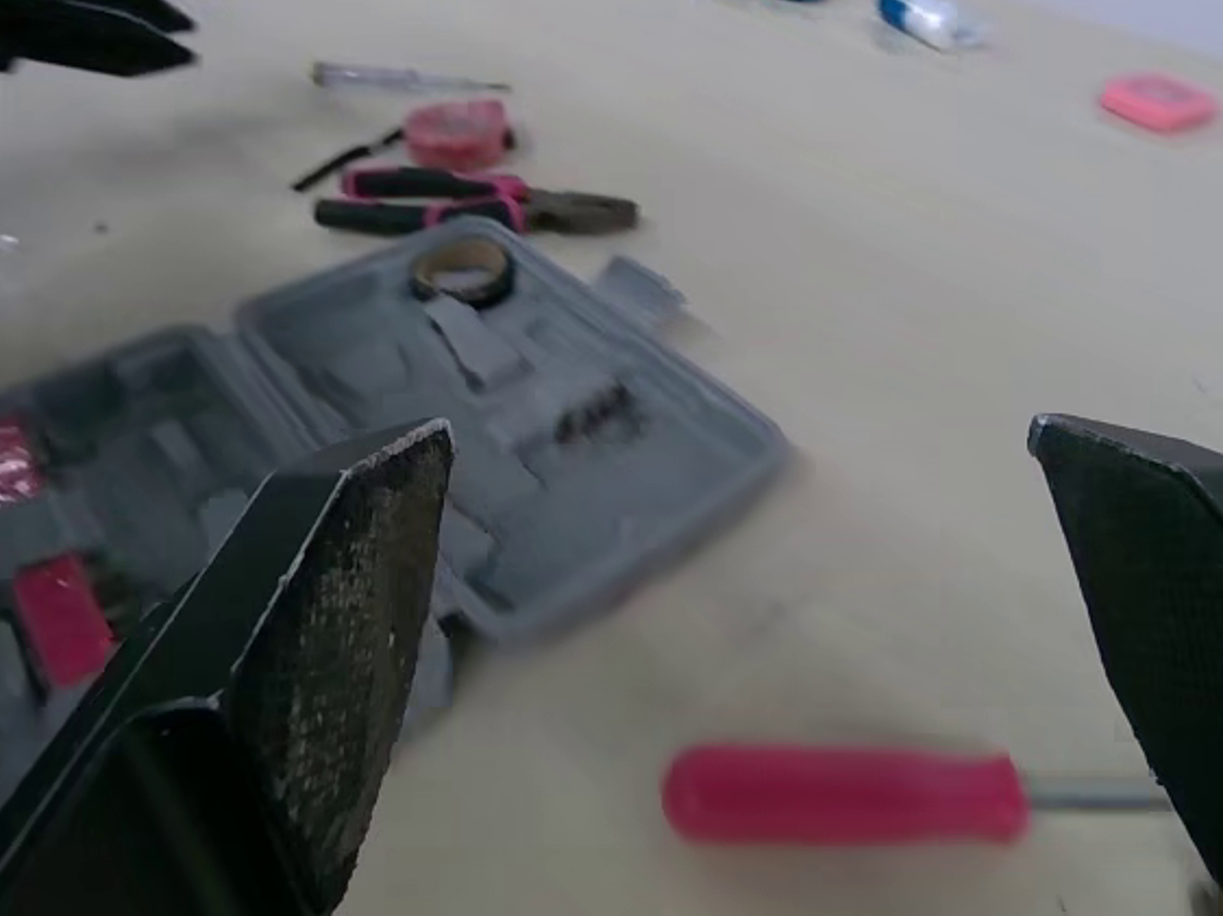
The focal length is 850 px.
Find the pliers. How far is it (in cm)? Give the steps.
Position in the image: (503, 199)
Edges: (318, 201), (632, 201)
Size in pixels = 632 - 318 = 314 px
Real size ≈ 15.2 cm
Distance = focal length × real size / size in pixels = 850 × 15.2 / 314 = 41.1 cm
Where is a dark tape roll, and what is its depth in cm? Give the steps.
Position in the image: (479, 257)
Edges: (414, 261), (515, 280)
Size in pixels = √((515 - 414)² + (280 - 261)²) = 103 px
Real size ≈ 4.5 cm
Distance = focal length × real size / size in pixels = 850 × 4.5 / 103 = 37.1 cm
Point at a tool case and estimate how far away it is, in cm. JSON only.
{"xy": [606, 453], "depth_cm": 28.6}
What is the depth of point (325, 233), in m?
0.410
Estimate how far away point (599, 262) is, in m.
0.393
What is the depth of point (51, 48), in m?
0.387
